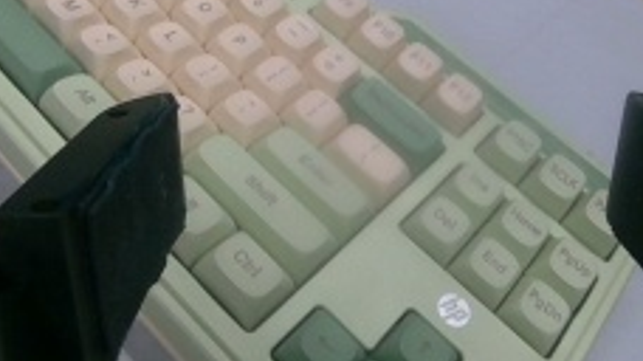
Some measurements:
Operator: The Ctrl key near [246, 283]: which way does the keyboard near [382, 300] have to move to get there, right or left?
Robot: Left.
Operator: Is the Ctrl key near [246, 283] too wide for the jaws at an opening of 8.7 mm?
Robot: Yes.
Operator: If someone slid the keyboard near [382, 300] over to the space bar near [18, 46], would it travel up or down in the frame?
Robot: Up.
